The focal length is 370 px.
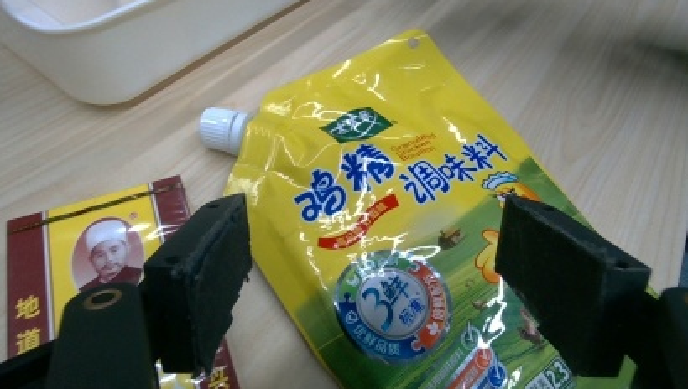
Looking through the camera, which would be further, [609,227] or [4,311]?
[609,227]

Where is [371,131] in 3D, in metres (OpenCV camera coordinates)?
(0.014, -0.031, 0.179)

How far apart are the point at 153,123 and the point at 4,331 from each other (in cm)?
10.6

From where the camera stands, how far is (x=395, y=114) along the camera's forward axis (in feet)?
0.627

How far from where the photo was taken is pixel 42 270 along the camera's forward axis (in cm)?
12.0

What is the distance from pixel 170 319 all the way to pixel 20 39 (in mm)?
163

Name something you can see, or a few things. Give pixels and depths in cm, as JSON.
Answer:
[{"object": "tray", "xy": [113, 51], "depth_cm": 15.7}, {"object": "pouch", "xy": [406, 202], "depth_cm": 15.6}, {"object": "box", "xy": [54, 264], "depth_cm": 12.2}]

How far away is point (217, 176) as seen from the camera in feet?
0.578

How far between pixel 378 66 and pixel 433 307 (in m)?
0.139

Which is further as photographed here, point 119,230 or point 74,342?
point 119,230

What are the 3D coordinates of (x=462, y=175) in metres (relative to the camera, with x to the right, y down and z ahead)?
(0.054, -0.009, 0.167)

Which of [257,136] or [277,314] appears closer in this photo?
[277,314]

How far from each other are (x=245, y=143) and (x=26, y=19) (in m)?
0.091

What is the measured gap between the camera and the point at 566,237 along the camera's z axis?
0.074 meters

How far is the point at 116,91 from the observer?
0.174 metres

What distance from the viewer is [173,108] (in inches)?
7.65

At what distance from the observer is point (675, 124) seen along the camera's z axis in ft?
0.788

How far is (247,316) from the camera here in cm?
14.5
